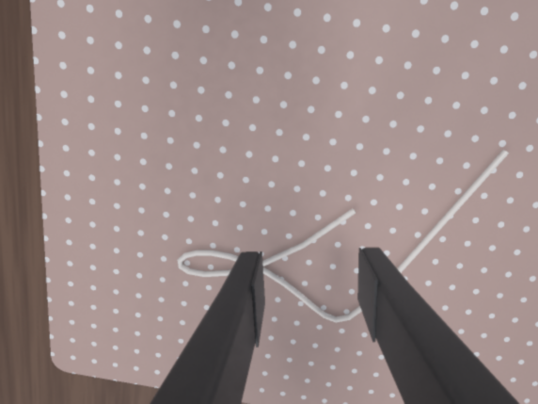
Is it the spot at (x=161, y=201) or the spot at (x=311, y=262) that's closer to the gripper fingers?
the spot at (x=311, y=262)
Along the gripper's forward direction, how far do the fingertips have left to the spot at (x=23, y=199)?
7.5cm
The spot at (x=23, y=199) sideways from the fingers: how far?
18.6cm left
